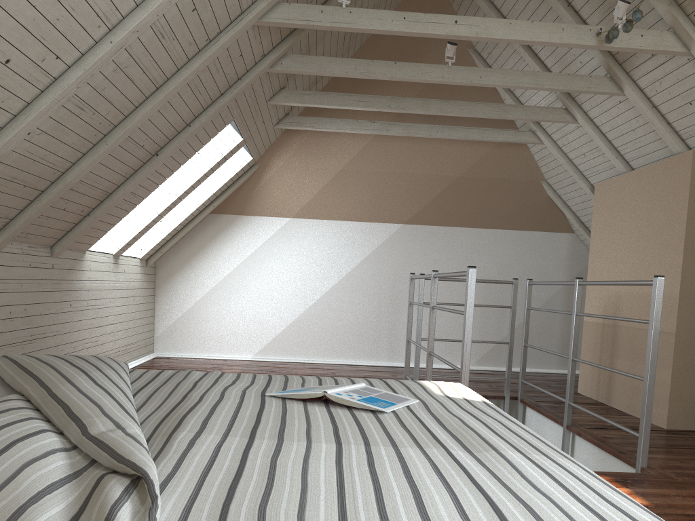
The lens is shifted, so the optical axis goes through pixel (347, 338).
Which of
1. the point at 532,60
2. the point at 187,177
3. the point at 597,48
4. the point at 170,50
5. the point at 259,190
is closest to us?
the point at 170,50

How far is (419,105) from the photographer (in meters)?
3.91

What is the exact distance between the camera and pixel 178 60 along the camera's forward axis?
2.52 m

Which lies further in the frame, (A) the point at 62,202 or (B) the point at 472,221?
(B) the point at 472,221

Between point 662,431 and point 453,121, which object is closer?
point 662,431

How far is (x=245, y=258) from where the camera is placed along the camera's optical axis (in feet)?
17.5

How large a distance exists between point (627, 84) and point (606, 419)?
186cm

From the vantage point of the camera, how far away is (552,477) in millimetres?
858

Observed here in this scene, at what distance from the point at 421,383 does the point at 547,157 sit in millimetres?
3732

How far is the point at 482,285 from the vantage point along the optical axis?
5.47 m

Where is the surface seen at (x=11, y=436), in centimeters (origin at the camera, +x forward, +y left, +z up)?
(79, 44, -13)

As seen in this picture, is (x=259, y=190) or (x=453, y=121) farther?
(x=259, y=190)

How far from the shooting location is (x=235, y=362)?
5.22 metres

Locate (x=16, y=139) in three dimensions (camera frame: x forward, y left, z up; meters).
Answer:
(2.05, 1.14, 0.68)

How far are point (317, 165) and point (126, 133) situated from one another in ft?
8.29

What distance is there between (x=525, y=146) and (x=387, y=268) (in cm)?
154

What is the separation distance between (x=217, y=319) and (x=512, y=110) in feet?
9.80

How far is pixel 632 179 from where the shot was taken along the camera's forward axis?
384 centimetres

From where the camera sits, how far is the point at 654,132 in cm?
348

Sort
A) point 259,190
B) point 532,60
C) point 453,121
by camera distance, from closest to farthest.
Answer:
1. point 532,60
2. point 453,121
3. point 259,190

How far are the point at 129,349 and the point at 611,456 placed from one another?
11.5 feet

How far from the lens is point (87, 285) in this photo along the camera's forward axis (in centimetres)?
374

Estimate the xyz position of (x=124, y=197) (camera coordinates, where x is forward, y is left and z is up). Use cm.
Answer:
(341, 127, 80)
